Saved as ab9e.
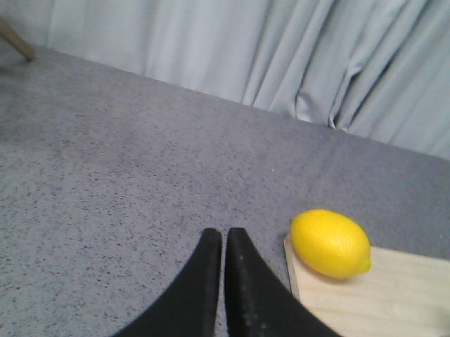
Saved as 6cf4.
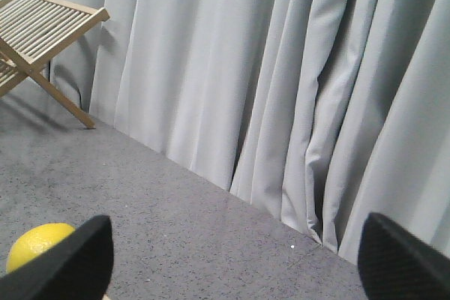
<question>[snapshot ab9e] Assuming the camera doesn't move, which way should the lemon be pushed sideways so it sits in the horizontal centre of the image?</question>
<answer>Left</answer>
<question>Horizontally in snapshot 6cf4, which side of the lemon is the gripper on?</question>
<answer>Right</answer>
